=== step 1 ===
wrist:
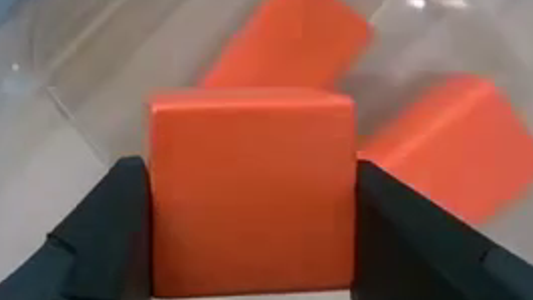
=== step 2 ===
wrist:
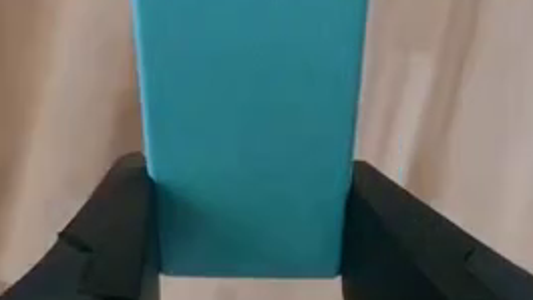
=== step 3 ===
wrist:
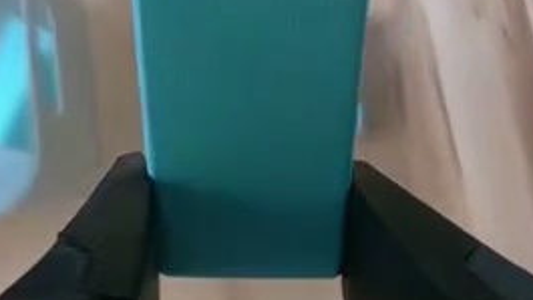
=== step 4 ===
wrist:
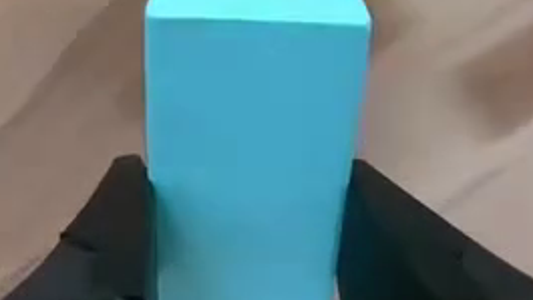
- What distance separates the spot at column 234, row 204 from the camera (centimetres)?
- 9.8 centimeters
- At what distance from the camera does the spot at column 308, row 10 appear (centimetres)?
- 8.7 centimeters
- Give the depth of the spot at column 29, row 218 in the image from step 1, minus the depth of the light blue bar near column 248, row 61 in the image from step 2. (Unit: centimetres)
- 12.5 centimeters
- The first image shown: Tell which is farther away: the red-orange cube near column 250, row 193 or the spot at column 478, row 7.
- The spot at column 478, row 7
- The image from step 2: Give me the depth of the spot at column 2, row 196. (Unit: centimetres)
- 22.1 centimeters
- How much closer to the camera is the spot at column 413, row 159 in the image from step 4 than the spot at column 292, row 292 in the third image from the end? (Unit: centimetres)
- 10.2 centimeters
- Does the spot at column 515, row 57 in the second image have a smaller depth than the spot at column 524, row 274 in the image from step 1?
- No
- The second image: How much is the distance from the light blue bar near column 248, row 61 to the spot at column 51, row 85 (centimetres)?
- 15.0 centimeters
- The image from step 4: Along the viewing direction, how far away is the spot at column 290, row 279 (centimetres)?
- 10.5 centimeters
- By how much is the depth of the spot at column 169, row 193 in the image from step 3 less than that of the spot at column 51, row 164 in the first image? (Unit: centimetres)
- 11.1 centimeters
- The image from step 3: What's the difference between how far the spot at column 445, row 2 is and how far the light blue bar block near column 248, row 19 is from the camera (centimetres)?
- 23.3 centimeters
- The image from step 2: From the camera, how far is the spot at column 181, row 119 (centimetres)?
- 9.0 centimeters
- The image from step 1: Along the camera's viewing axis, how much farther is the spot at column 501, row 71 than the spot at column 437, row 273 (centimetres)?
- 13.3 centimeters
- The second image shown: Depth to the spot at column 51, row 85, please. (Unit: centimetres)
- 21.7 centimeters
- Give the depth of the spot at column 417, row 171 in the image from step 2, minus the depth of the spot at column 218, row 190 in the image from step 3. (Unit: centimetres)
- 14.3 centimeters
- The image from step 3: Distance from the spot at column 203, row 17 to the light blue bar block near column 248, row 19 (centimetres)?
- 0.6 centimeters
